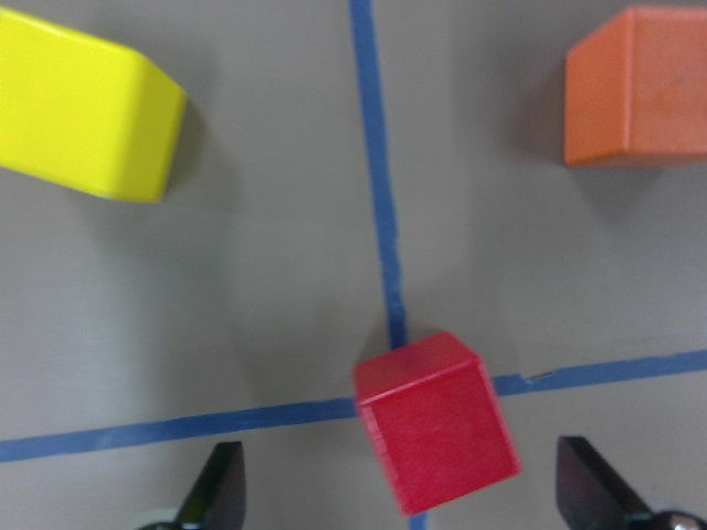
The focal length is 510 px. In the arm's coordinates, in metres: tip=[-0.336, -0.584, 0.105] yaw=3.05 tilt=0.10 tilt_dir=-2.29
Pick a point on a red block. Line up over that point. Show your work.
Red block: pixel (431, 413)
Spot straight below the gripper: (383, 411)
Gap right in the image: about 0.018 m
Gap up in the image: about -0.001 m
Image right, in the arm's axes = (cos(yaw), sin(yaw)) = (cos(3.05), sin(3.05)) = (-0.996, 0.091)
Image up, in the arm's axes = (-sin(yaw), cos(yaw)) = (-0.091, -0.996)
Move = gap right * image right + gap up * image up = 0.018 * (-0.996, 0.091) + (-0.001) * (-0.091, -0.996) = (-0.018, 0.003) m
Goal = tip + move = (-0.336, -0.584) + (-0.018, 0.003) = (-0.354, -0.581) m
Length of the move = sqrt((-0.018)^2 + 0.003^2) = 0.018 m
Lined up already (within 0.02 m)? 0.018 < 0.02, so yes
